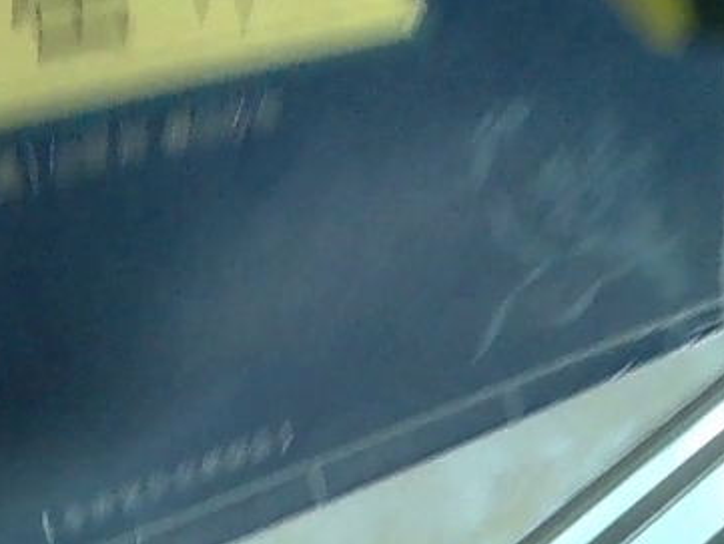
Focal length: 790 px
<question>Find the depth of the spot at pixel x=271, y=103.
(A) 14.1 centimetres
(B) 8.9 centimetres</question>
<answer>(A) 14.1 centimetres</answer>
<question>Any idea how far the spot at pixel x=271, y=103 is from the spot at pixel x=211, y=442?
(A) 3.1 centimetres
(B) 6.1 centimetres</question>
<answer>(B) 6.1 centimetres</answer>
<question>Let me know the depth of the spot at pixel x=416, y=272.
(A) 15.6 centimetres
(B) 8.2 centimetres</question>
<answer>(A) 15.6 centimetres</answer>
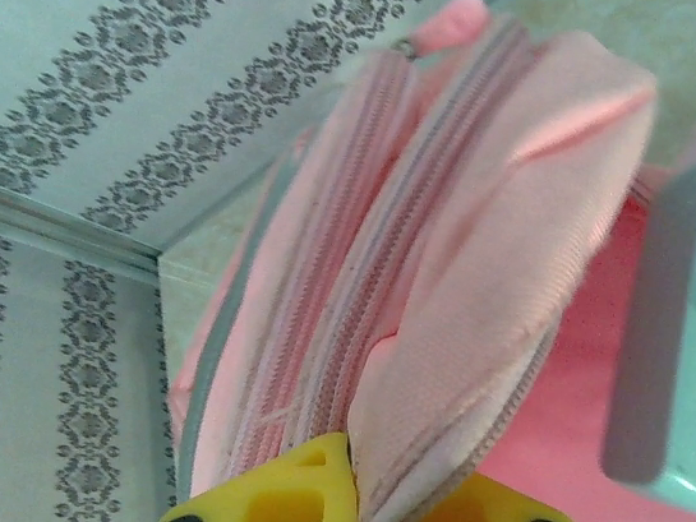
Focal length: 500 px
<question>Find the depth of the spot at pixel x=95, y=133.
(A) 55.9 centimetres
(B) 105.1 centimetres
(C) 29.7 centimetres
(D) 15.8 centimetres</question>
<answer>(A) 55.9 centimetres</answer>
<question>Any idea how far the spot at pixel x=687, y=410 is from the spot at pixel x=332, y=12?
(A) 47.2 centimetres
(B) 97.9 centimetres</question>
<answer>(A) 47.2 centimetres</answer>
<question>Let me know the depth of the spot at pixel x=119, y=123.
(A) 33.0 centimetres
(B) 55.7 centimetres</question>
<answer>(B) 55.7 centimetres</answer>
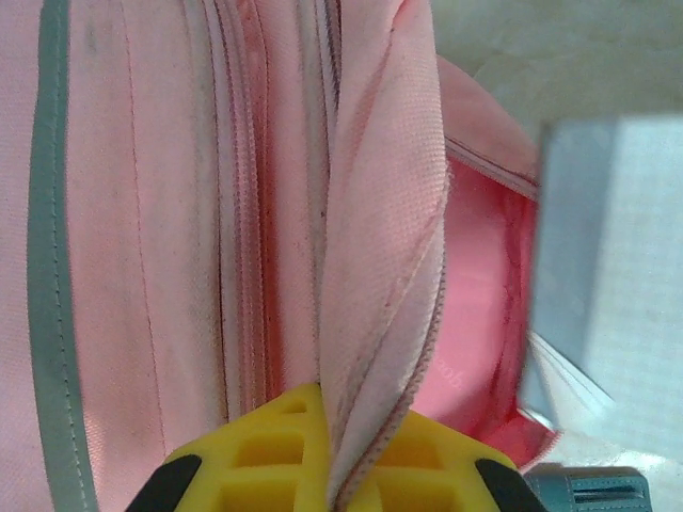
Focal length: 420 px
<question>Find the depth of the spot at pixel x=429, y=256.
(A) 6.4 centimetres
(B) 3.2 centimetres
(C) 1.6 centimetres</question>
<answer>(A) 6.4 centimetres</answer>
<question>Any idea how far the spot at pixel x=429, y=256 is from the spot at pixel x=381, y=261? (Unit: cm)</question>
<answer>0.8 centimetres</answer>
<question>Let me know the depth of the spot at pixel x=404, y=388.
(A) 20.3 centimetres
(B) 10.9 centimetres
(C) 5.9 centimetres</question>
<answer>(C) 5.9 centimetres</answer>
